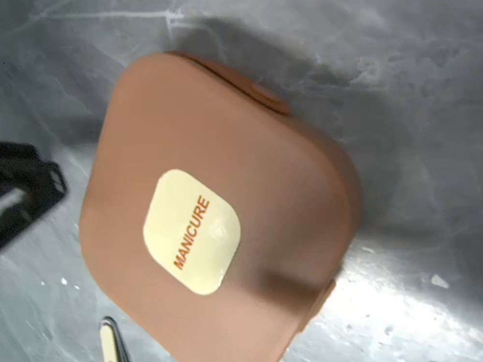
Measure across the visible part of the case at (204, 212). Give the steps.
Physical size ≈ 10.2 cm
Edges: (101, 134), (323, 302)
Size in pixels = √((323 - 101)² + (302 - 134)²) = 278 px
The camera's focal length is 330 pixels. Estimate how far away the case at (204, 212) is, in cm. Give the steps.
Depth = focal length × physical size / size in pixels = 330 × 10.2 / 278 = 12.1 cm
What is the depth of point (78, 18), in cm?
16.1
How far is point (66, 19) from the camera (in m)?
0.17
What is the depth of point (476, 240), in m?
0.11
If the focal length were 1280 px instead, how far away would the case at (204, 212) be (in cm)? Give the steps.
Depth = focal length × physical size / size in pixels = 1280 × 10.2 / 278 = 47.0 cm
